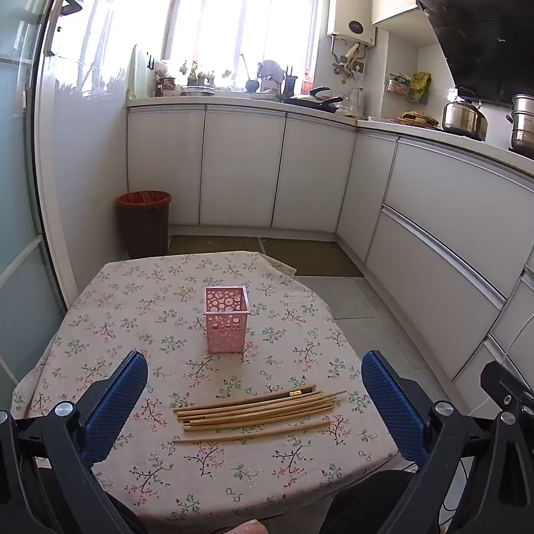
Prompt: If one sentence says the brown waste bin seen at (142, 212) is not left of centre and another says the brown waste bin seen at (142, 212) is not right of centre, which sentence is wrong, the second or the first?
Response: the first

Prompt: If the brown waste bin seen at (142, 212) were nudged toward the picture's centre line, which way would it travel, right or left?
Response: right

